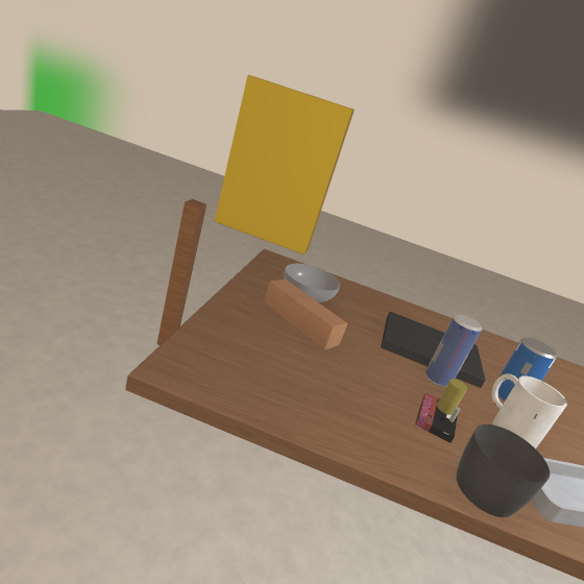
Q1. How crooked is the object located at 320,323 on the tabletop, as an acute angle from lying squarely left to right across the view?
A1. roughly 46°

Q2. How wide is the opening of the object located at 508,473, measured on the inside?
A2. roughly 9.8 centimeters

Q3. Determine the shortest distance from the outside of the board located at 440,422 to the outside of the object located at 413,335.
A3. roughly 12.1 centimeters

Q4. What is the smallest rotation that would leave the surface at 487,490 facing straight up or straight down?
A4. roughly 84°

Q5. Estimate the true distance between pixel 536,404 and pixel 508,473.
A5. roughly 19.8 centimeters

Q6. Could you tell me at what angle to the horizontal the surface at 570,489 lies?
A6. roughly 0°

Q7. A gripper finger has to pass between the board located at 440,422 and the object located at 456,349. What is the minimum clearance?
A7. roughly 6.5 centimeters

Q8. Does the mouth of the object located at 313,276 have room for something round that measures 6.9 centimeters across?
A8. yes

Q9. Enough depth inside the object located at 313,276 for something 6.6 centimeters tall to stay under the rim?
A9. no

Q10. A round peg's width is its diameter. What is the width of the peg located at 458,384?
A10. roughly 2.9 centimeters

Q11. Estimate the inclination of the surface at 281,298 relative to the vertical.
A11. roughly 0°

